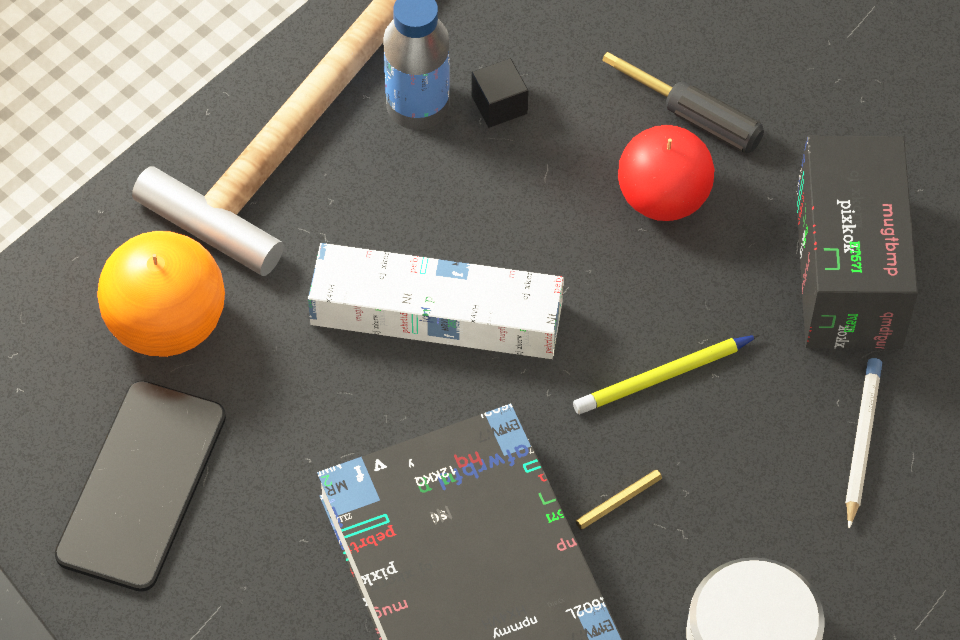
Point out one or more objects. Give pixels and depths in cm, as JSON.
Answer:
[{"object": "pencil", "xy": [863, 438], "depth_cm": 184.2}, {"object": "phone", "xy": [140, 486], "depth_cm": 182.2}]

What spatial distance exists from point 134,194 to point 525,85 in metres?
0.284

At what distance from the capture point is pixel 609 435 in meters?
1.852

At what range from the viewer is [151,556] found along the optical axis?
70.74 inches

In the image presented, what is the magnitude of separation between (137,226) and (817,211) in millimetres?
469

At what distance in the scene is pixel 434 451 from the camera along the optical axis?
180.7 cm

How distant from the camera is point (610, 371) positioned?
1.877 metres

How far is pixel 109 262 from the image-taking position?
1.844m

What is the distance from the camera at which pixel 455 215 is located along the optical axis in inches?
76.34

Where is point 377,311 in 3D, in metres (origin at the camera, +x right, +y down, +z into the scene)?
(-0.069, -0.006, 1.863)

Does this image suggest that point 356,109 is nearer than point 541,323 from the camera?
No

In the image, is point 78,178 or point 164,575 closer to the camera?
point 164,575

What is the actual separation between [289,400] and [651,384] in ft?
0.796

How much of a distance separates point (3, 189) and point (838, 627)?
1.505m

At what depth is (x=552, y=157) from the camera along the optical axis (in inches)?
77.32

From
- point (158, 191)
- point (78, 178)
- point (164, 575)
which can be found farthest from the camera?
point (78, 178)

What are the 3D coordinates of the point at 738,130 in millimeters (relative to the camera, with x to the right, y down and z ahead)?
(181, -132, 1948)

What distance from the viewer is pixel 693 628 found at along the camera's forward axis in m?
1.747
